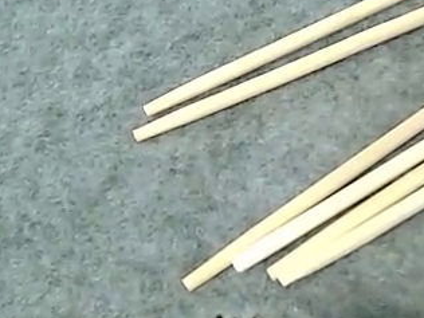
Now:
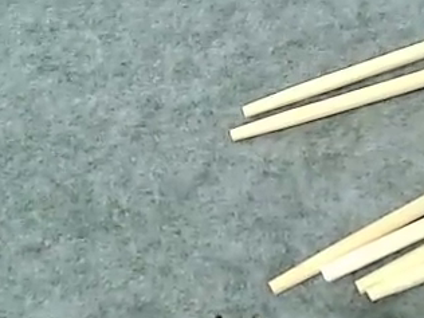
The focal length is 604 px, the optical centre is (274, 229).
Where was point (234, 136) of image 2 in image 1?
[137, 136]
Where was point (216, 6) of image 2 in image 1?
[111, 5]
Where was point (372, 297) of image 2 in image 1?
[283, 282]
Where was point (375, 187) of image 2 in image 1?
[280, 172]
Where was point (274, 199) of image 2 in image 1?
[182, 195]
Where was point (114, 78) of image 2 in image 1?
[14, 89]
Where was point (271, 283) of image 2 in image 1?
[185, 280]
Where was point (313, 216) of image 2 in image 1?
[222, 208]
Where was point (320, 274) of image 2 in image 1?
[231, 265]
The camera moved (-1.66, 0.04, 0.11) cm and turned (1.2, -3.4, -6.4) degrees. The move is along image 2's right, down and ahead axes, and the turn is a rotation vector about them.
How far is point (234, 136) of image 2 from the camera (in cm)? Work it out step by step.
Same point in image 1: (137, 136)
Lens distortion: small
With the camera's turn undone = (137, 136) rotated by (-1.2, 3.4, 6.4) degrees = (185, 137)
Disparity in x = 185 - 234 = -49 px
Pixels from centre = 185 - 274 = -89 px
Depth = (focal length * move right - pixels from centre * move ahead) / disparity = (604 * (-1.66) - (-89) * 0.11) / (-49) = (-1002.64 - (-9.79)) / (-49) = -992.85 / (-49) = 20.3 cm
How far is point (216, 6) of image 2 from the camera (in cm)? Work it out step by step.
Same point in image 1: (111, 5)
Lens distortion: small
With the camera's turn undone = (111, 5) rotated by (-1.2, 3.4, 6.4) degrees = (175, 8)
Disparity in x = 175 - 216 = -41 px
Pixels from centre = 175 - 274 = -99 px
Depth = (focal length * move right - pixels from centre * move ahead) / disparity = (604 * (-1.66) - (-99) * 0.11) / (-41) = (-1002.64 - (-10.89)) / (-41) = -991.75 / (-41) = 24.2 cm
